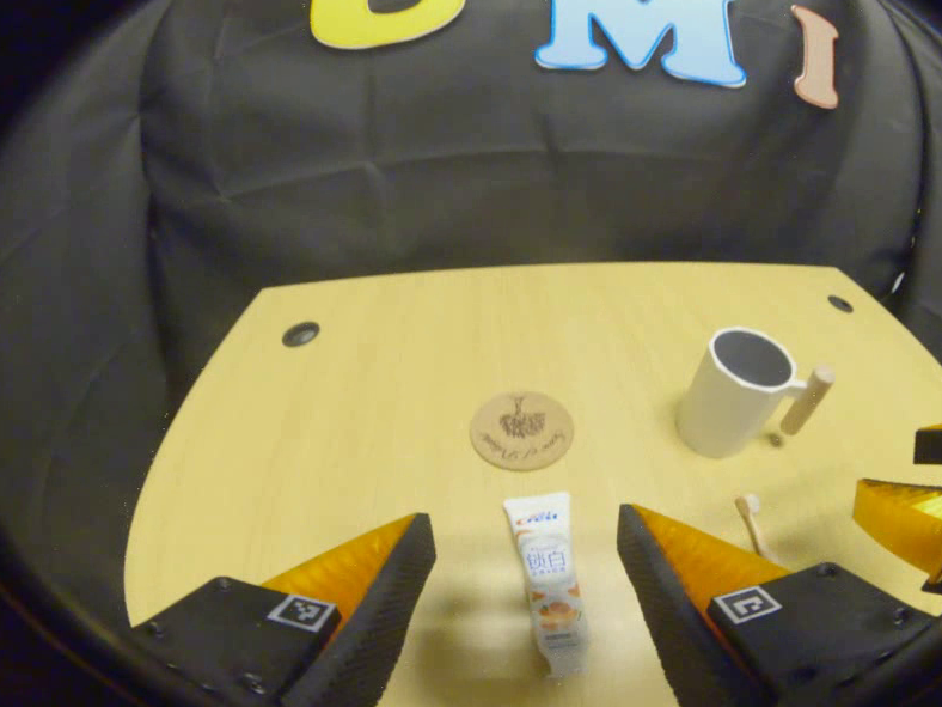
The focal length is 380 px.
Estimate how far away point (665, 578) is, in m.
0.085
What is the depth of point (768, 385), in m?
0.299
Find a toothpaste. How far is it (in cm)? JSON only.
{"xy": [539, 514], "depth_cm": 27.0}
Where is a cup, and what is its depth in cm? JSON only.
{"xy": [709, 415], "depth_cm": 30.0}
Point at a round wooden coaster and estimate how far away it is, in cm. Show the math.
Pixel: (524, 425)
Edges: (470, 430), (572, 430)
Span in the image = 572 - 470 = 102 px
Real span ≈ 10.1 cm
Depth = focal length * real span / span in the image = 380 * 10.1 / 102 = 37.6 cm
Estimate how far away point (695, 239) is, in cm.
77.7
